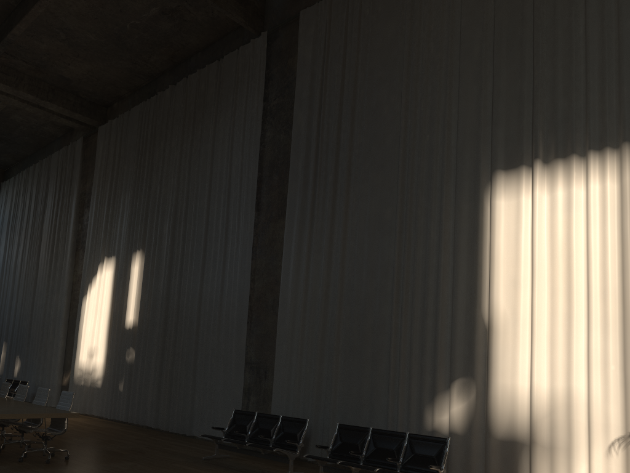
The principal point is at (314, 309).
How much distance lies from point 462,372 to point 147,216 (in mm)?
9665

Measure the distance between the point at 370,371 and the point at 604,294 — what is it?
3531 millimetres

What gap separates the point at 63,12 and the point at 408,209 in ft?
31.9

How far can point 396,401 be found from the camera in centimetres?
817

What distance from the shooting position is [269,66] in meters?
11.5

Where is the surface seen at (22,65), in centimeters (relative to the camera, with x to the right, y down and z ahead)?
(-794, -662, 1468)

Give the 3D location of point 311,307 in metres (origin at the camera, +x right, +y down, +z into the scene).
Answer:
(-0.07, -0.04, 9.52)

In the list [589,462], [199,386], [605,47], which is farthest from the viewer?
[199,386]

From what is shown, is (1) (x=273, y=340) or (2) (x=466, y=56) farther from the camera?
(1) (x=273, y=340)

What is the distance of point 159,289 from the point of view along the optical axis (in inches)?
515

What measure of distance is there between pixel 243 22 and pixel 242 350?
22.6 feet

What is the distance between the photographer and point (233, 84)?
12085 mm

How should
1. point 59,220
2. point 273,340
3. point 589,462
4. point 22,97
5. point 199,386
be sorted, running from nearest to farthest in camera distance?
1. point 589,462
2. point 273,340
3. point 199,386
4. point 22,97
5. point 59,220

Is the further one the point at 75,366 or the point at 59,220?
the point at 59,220

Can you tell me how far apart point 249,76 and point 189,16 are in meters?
2.15

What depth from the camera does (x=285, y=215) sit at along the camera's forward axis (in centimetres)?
1058

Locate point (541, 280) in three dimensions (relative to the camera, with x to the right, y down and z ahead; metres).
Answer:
(2.88, -0.37, 6.88)

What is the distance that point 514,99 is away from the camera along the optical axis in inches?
294

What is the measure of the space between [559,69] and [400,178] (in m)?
2.59

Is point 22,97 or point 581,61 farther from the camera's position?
point 22,97

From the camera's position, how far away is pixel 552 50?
7.19 m

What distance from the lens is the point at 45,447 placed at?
8.15 metres

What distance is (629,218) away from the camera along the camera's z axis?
247 inches
